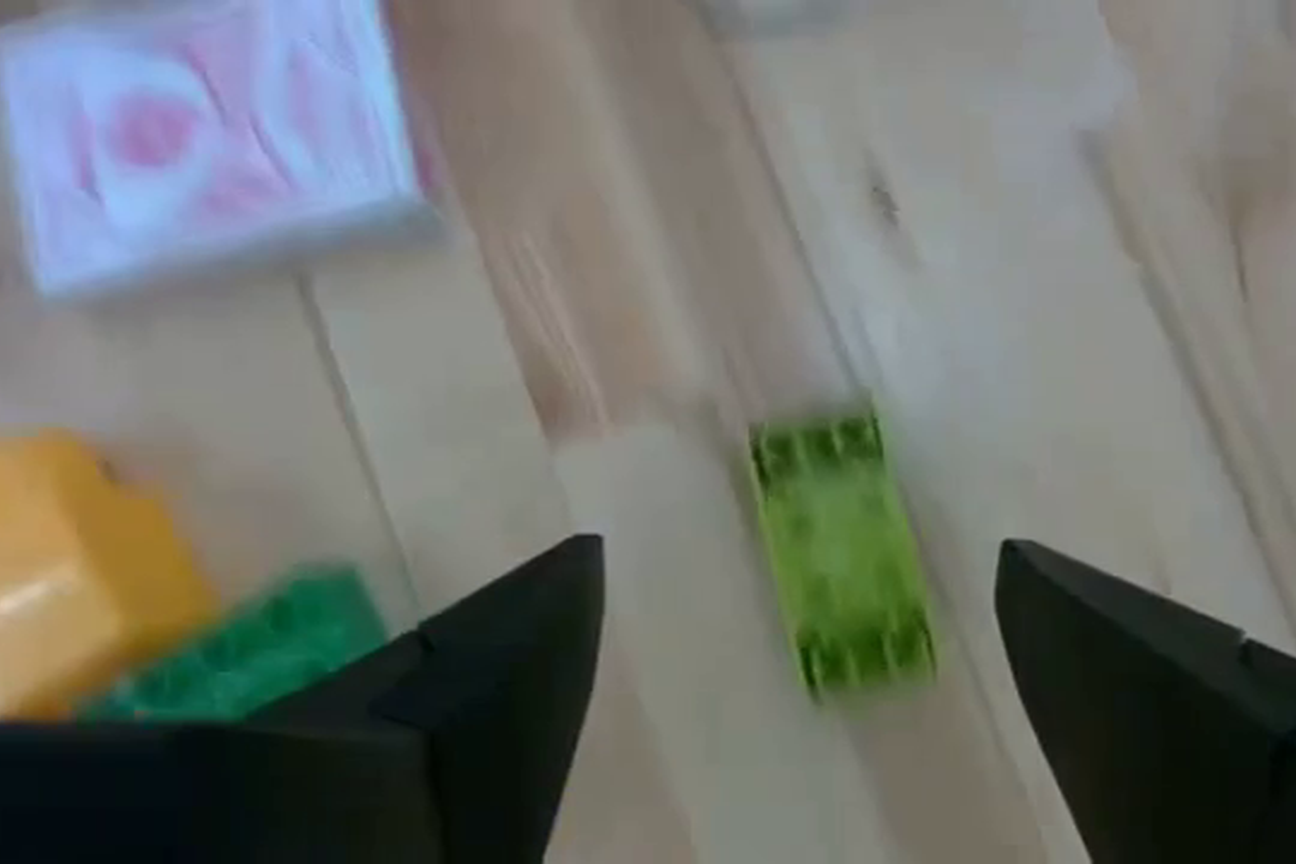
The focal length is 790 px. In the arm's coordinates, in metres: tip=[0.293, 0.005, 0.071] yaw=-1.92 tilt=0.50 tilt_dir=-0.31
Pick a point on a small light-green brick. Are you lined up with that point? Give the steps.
Small light-green brick: at (843, 558)
Going straight down, the gripper lands at: (781, 556)
Gap right in the picture ≈ 0.014 m
Gap up in the picture ≈ 0.000 m
Picture right, in the arm's axes = (cos(yaw), sin(yaw)) = (cos(-1.92), sin(-1.92)) = (-0.342, -0.940)
Picture up, in the arm's axes = (-sin(yaw), cos(yaw)) = (0.940, -0.342)
Move = gap right × picture right + gap up × picture up = 0.014 × (-0.342, -0.940) + 0.000 × (0.940, -0.342) = (-0.005, -0.013) m
Target = tip + move = (0.293, 0.005) + (-0.005, -0.013) = (0.288, -0.008) m
Distance to move = √((-0.005)² + (-0.013)²) = 0.014 m
Lined up (within 0.02 m)? 0.014 < 0.02, so yes
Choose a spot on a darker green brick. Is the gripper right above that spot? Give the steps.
Darker green brick: at (238, 649)
Going straight down, the gripper lands at: (781, 556)
Gap right in the picture ≈ -0.122 m
Gap up in the picture ≈ -0.022 m
Picture right, in the arm's axes = (cos(yaw), sin(yaw)) = (cos(-1.92), sin(-1.92)) = (-0.342, -0.940)
Picture up, in the arm's axes = (-sin(yaw), cos(yaw)) = (0.940, -0.342)
Move = gap right × picture right + gap up × picture up = -0.122 × (-0.342, -0.940) + (-0.022) × (0.940, -0.342) = (0.021, 0.122) m
Target = tip + move = (0.293, 0.005) + (0.021, 0.122) = (0.314, 0.127) m
Distance to move = √(0.021² + 0.122²) = 0.124 m
Lined up (within 0.02 m)? 0.124 ≥ 0.02, so no
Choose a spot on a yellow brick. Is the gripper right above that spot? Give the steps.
Yellow brick: at (58, 565)
Going straight down, the gripper lands at: (781, 556)
Gap right in the picture ≈ -0.155 m
Gap up in the picture ≈ -0.003 m
Picture right, in the arm's axes = (cos(yaw), sin(yaw)) = (cos(-1.92), sin(-1.92)) = (-0.342, -0.940)
Picture up, in the arm's axes = (-sin(yaw), cos(yaw)) = (0.940, -0.342)
Move = gap right × picture right + gap up × picture up = -0.155 × (-0.342, -0.940) + (-0.003) × (0.940, -0.342) = (0.050, 0.147) m
Target = tip + move = (0.293, 0.005) + (0.050, 0.147) = (0.343, 0.152) m
Distance to move = √(0.050² + 0.147²) = 0.155 m
Lined up (within 0.02 m)? 0.155 ≥ 0.02, so no
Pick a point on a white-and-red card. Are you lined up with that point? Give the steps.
White-and-red card: at (205, 130)
Going straight down, the gripper lands at: (781, 556)
Gap right in the picture ≈ -0.140 m
Gap up in the picture ≈ 0.100 m
Picture right, in the arm's axes = (cos(yaw), sin(yaw)) = (cos(-1.92), sin(-1.92)) = (-0.342, -0.940)
Picture up, in the arm's axes = (-sin(yaw), cos(yaw)) = (0.940, -0.342)
Move = gap right × picture right + gap up × picture up = -0.140 × (-0.342, -0.940) + 0.100 × (0.940, -0.342) = (0.142, 0.097) m
Target = tip + move = (0.293, 0.005) + (0.142, 0.097) = (0.435, 0.102) m
Distance to move = √(0.142² + 0.097²) = 0.172 m
Lined up (within 0.02 m)? 0.172 ≥ 0.02, so no
